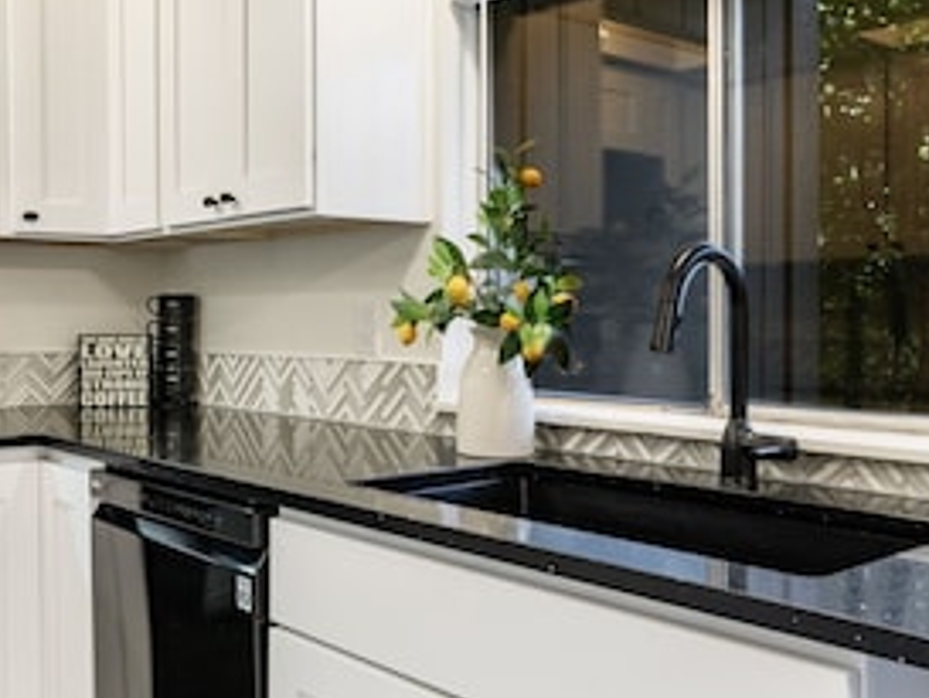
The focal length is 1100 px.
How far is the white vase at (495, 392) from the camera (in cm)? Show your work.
Edges: (494, 329), (494, 460)
True size ≈ 24.5 cm
Size in pixels = 460 - 329 = 131 px
Depth = focal length * true size / size in pixels = 1100 * 24.5 / 131 = 205.7 cm
